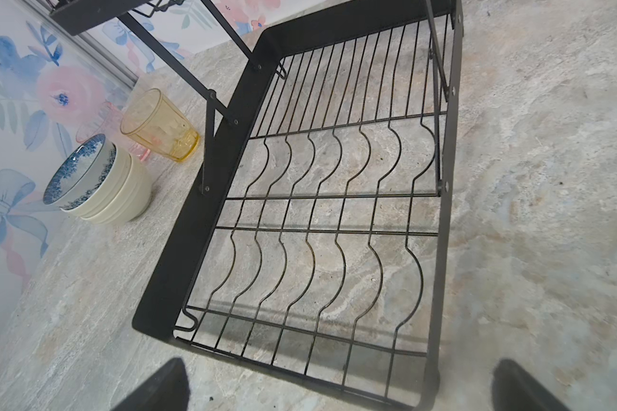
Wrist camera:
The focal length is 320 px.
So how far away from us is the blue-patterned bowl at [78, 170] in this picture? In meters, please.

About 0.470 m.

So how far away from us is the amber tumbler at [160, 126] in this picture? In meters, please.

About 0.480 m.

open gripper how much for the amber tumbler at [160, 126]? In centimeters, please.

About 7.4 cm.

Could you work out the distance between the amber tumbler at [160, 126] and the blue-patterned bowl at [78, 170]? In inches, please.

About 5.2 in.

